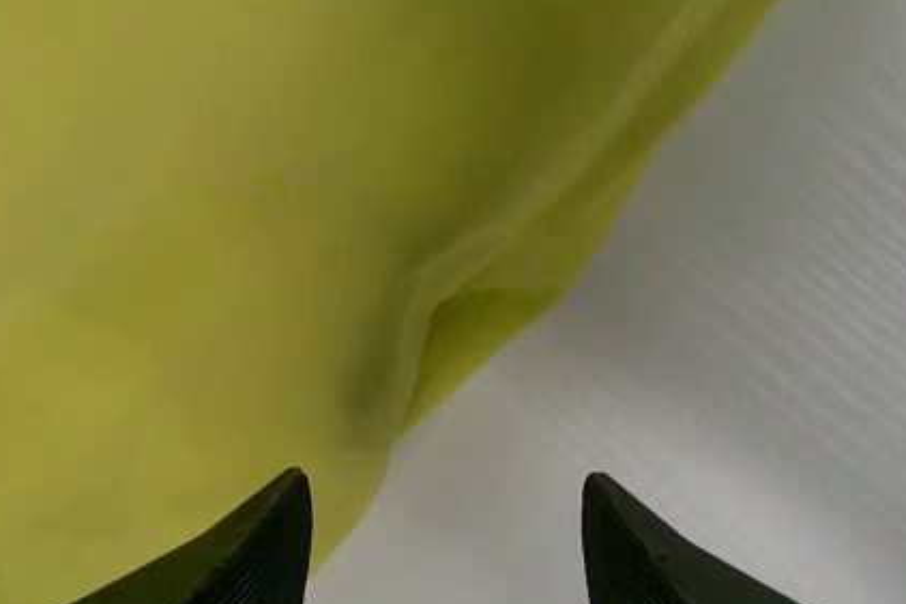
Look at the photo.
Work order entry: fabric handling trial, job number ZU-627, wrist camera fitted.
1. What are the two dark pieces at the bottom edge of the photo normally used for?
Gripping and picking things up
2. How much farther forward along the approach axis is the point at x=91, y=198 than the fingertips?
9.5 centimetres.
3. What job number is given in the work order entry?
The job number is ZU-627.
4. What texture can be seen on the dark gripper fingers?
They have fine parallel ridges.
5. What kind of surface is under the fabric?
A plain whitish-grey surface
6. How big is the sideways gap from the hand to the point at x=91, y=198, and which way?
Left by 9.3 centimetres.
